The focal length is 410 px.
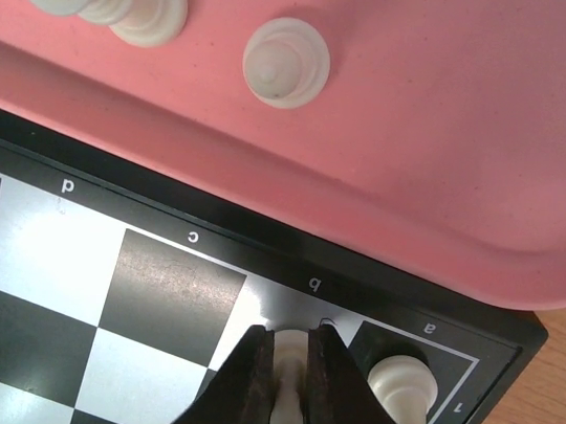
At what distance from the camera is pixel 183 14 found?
0.299 feet

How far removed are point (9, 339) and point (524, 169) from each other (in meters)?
0.14

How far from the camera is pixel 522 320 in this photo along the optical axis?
0.339 feet

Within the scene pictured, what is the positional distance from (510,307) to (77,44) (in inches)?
4.93

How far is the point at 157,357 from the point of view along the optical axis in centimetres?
11.3

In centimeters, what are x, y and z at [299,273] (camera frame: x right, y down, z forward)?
(0.4, 1.5, 10.1)

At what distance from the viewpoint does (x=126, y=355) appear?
0.374 feet

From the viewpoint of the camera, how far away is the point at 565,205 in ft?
0.34

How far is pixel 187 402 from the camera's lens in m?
0.12

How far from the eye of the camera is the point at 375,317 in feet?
0.34

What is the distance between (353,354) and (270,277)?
0.03 m

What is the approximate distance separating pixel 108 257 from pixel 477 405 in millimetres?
106

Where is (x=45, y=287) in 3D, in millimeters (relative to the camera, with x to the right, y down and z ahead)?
(-62, 20, 108)

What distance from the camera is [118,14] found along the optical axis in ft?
0.24

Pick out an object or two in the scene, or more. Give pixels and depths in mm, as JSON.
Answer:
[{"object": "flat square black-and-pale-grey checkered chessboard", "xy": [80, 297], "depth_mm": 109}, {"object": "plain pink rounded-corner tray", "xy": [500, 140], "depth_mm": 99}]
